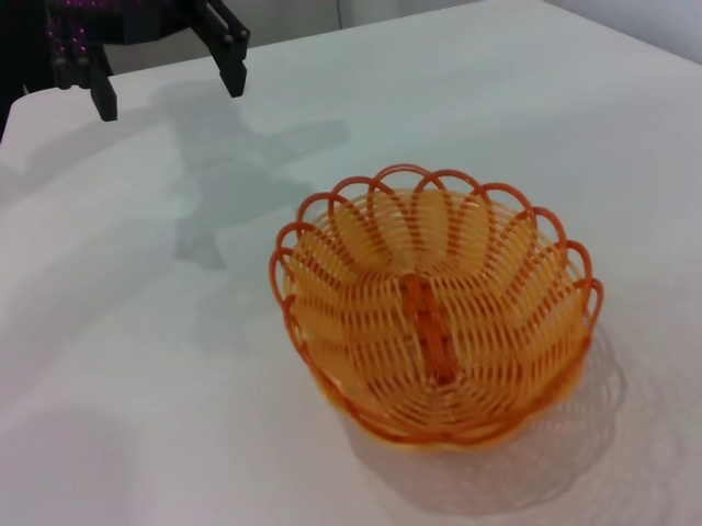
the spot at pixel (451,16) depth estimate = 30.4 inches
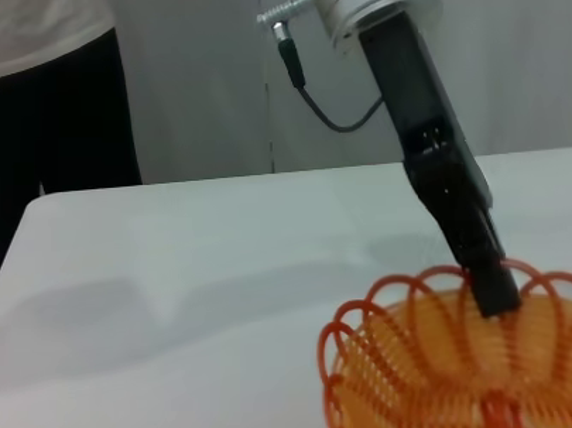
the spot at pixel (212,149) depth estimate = 80.2 inches
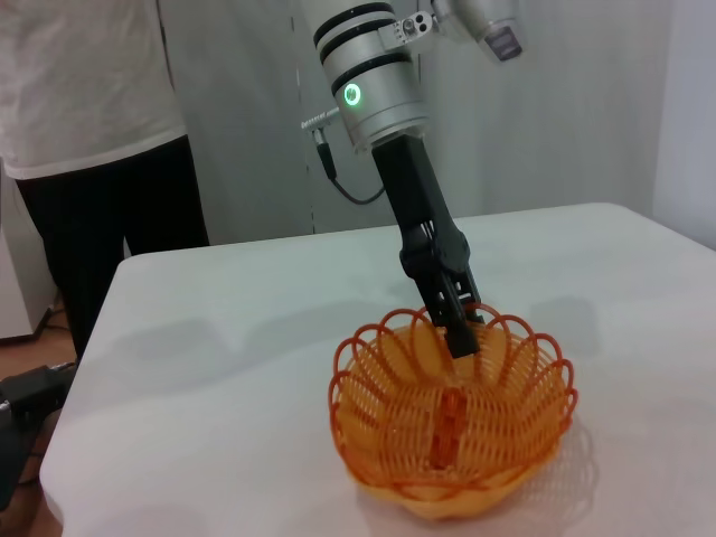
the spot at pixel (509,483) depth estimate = 13.4 inches
